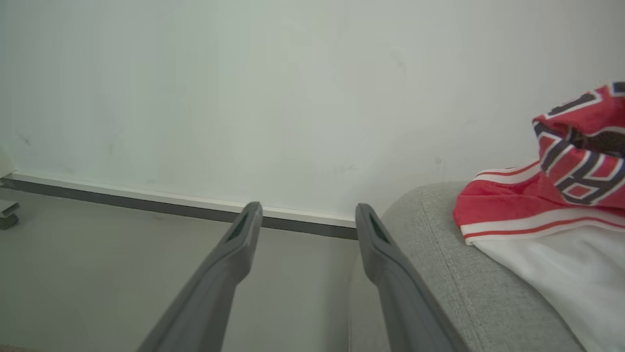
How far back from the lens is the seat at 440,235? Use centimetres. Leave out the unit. 21.3
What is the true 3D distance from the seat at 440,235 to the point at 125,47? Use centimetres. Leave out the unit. 61.8
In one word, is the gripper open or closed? Open
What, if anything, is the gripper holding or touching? Nothing between its fingers
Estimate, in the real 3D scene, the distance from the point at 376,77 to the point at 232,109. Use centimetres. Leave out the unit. 28.9
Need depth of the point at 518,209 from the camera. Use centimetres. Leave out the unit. 18.8
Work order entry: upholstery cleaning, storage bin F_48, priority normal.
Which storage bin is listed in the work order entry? Bin F_48
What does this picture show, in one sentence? A gripper's two grey fingers point towards a pale wall and a grey floor, with a red, white and black cloth lying on a grey upholstered piece of furniture at the right.
